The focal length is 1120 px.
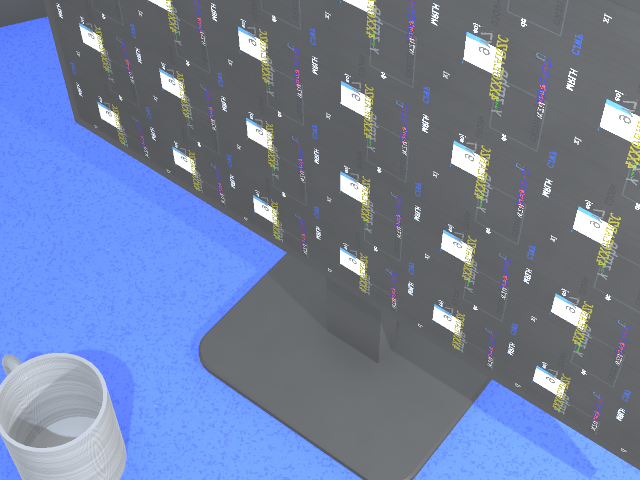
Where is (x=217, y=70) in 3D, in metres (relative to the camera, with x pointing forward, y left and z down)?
(0.791, 0.072, -0.120)

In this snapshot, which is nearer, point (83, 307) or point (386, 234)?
point (386, 234)

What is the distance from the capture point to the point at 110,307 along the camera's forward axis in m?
0.997

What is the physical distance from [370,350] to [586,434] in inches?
8.35

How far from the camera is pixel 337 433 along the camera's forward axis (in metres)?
0.906

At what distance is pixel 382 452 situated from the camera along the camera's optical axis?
894 mm

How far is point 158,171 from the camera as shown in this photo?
95.3 cm

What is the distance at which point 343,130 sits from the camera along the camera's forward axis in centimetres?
74.0

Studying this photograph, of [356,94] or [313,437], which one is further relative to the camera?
[313,437]

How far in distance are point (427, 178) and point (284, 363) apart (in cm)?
29.0

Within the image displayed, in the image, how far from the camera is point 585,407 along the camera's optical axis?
0.770 metres

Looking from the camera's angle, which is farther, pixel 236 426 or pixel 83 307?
pixel 83 307

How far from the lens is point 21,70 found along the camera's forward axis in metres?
1.189

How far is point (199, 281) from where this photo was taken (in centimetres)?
101.4

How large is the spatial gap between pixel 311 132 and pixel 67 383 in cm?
29.3

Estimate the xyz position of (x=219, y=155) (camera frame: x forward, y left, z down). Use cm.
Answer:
(86.8, 7.8, -6.5)

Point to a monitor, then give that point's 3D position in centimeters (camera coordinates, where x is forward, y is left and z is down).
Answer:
[396,200], at (75.4, -5.1, -2.7)

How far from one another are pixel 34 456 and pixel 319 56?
0.356 metres
